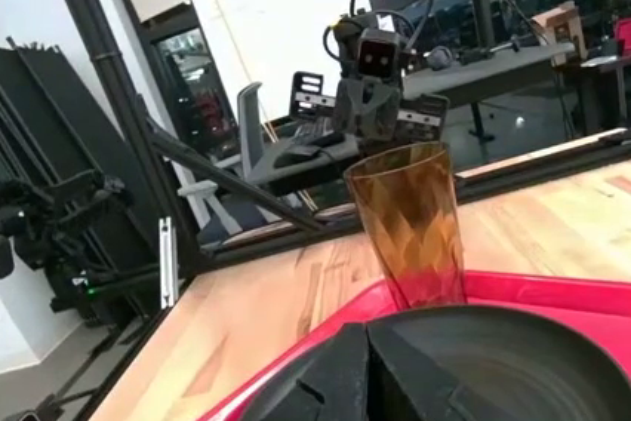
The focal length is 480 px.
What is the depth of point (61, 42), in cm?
314.2
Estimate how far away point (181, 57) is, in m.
3.425
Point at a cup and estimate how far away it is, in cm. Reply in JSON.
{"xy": [400, 184], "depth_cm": 39.4}
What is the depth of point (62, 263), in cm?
82.1
